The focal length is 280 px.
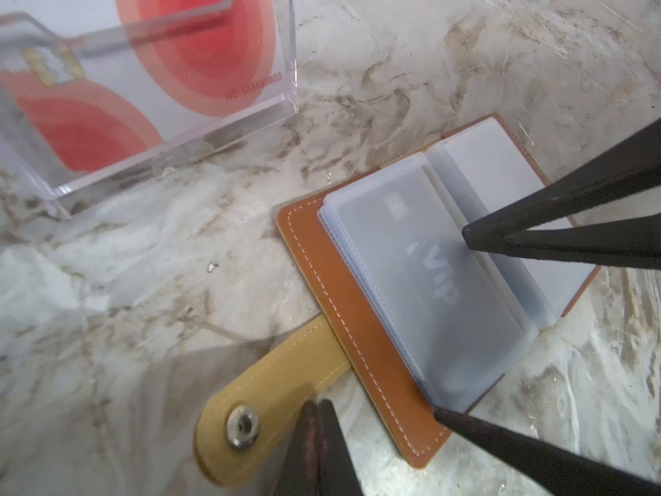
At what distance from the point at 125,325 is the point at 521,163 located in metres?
0.194

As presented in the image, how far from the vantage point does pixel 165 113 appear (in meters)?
0.098

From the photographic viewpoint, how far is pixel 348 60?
0.523 ft

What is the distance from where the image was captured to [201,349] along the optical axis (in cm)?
9.3

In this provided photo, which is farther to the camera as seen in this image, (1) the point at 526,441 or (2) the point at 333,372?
(2) the point at 333,372

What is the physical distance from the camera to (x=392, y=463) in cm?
10.1

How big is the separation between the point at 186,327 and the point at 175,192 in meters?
0.049

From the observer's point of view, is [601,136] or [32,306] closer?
[32,306]

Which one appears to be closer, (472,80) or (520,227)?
(520,227)

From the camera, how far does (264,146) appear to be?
12.5 centimetres

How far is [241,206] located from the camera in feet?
0.372

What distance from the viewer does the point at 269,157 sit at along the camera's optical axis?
0.124 metres

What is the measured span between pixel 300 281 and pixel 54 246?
8.4cm

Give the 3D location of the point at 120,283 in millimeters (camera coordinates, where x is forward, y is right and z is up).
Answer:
(91, -71, -11)

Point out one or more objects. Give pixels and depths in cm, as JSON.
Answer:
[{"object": "open card holder", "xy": [363, 343], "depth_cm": 10.6}, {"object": "strap", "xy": [281, 387], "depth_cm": 9.1}]

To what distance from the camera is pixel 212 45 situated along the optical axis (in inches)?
3.91

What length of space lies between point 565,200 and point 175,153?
136mm

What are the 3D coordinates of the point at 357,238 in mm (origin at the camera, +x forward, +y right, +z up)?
(113, 10, 3)
